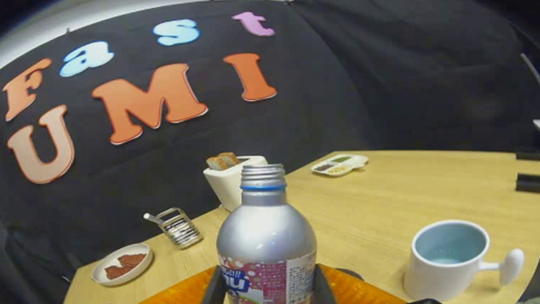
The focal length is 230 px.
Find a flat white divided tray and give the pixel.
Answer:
(340, 164)

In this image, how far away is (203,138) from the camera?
748mm

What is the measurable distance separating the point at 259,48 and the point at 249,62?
0.307 feet

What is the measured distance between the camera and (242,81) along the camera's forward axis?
2.676ft

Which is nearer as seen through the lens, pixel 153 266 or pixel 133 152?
pixel 153 266

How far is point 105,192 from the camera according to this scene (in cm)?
60.1

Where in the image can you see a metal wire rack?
(176, 227)

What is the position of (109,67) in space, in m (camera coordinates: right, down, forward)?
(-0.529, -0.360, 0.616)

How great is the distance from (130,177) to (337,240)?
63.4cm

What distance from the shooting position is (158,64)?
2.256 ft

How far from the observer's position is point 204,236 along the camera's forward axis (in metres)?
0.49

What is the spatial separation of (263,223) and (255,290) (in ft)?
0.15

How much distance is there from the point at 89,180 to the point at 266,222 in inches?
28.99

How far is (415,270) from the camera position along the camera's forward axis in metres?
0.15

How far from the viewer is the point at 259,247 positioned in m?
0.11

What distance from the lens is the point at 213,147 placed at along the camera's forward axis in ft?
2.50

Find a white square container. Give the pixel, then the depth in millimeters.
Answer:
[229,180], 521 millimeters

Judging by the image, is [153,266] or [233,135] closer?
[153,266]

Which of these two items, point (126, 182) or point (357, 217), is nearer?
point (357, 217)

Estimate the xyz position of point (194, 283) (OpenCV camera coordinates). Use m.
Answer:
(-0.043, 0.083, 0.107)
